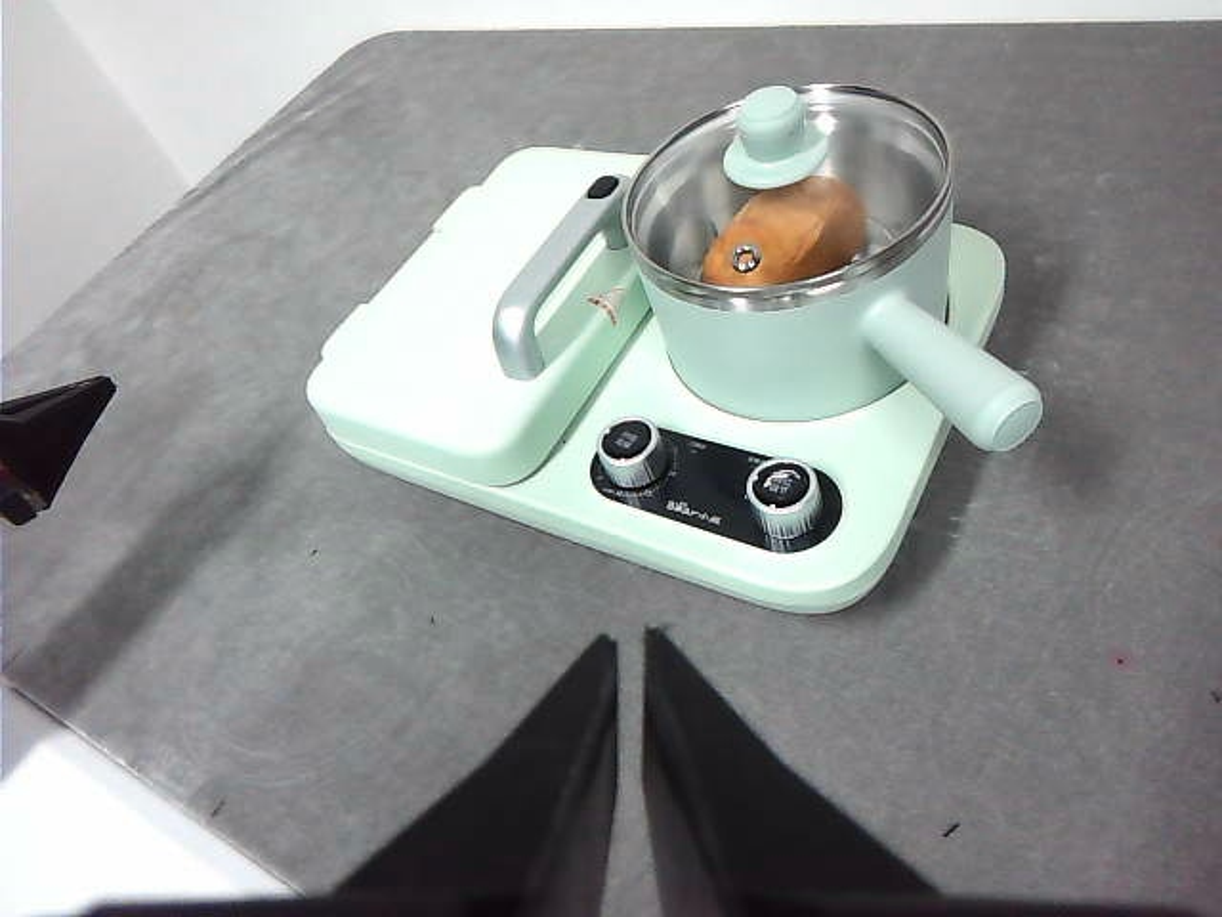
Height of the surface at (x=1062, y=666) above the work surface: 0.0cm
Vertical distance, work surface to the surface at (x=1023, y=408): 11.7cm
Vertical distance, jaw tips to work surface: 28.6cm
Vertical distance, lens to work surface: 39.7cm
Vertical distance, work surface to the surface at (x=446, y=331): 8.9cm
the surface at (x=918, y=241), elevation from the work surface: 13.9cm
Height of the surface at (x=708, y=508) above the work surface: 5.6cm
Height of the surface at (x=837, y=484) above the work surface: 5.4cm
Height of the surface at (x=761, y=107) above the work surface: 18.5cm
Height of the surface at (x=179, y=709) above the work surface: 0.0cm
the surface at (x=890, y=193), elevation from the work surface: 12.4cm
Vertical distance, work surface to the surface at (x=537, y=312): 11.5cm
